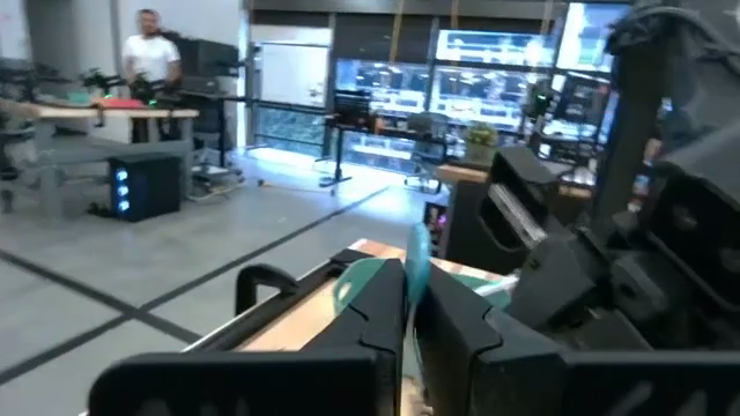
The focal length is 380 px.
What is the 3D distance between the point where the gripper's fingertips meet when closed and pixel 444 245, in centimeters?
171.3

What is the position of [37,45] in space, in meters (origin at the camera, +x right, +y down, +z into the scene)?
(-3.447, -1.700, 3.807)

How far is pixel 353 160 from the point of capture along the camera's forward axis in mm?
4855

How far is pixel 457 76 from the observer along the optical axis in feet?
13.997

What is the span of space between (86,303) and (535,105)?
8.467ft

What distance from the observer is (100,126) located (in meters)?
2.687

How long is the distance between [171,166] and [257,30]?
8.893ft

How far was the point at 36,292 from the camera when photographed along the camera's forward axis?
1.868 metres

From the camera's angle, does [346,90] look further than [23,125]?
Yes

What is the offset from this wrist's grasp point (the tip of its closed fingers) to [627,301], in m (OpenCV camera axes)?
(0.086, 0.015, 0.031)

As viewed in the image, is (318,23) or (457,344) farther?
(318,23)

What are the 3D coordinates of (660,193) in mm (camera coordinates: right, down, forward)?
(107, -7, 138)

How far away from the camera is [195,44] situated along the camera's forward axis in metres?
3.464

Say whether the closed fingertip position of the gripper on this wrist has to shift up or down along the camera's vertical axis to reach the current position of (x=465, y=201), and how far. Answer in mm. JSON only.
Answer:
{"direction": "up", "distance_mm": 63}

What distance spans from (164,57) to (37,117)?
1208 millimetres

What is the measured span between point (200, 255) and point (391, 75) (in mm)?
3091

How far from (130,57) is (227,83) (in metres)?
0.951

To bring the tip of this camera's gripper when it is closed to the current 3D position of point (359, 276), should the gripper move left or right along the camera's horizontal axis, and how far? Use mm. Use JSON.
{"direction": "left", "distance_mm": 30}

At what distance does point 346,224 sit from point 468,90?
7.240 feet

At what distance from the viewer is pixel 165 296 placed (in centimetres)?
195.8

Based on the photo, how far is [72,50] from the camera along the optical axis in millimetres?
3733

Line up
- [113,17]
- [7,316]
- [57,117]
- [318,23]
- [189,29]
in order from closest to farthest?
1. [7,316]
2. [57,117]
3. [113,17]
4. [189,29]
5. [318,23]

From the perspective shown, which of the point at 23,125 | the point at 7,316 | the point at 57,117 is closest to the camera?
the point at 7,316

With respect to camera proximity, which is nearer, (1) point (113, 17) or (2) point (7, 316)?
(2) point (7, 316)

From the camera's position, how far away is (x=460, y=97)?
428.0 cm

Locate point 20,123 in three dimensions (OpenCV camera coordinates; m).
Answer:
(-2.613, -0.653, 2.743)

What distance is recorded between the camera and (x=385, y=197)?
4.254 metres
